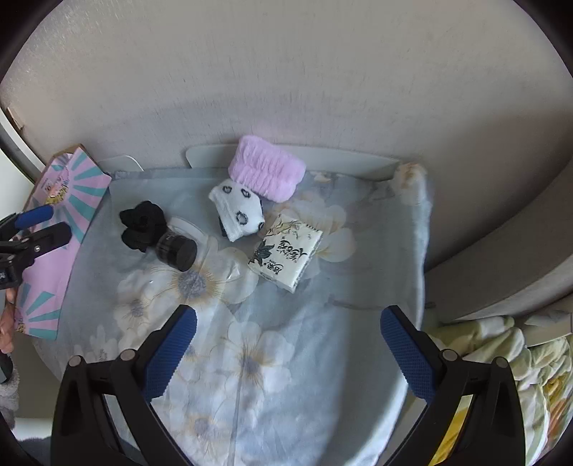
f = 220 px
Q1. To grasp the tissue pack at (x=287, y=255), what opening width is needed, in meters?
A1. about 0.044 m

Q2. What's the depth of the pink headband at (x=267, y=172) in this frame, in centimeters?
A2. about 19.7 cm

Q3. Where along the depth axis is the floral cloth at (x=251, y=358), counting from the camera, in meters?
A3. about 0.167 m

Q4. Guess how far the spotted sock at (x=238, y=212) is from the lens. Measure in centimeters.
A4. about 19.6 cm

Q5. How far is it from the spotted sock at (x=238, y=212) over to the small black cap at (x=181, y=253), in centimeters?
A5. about 6.8 cm

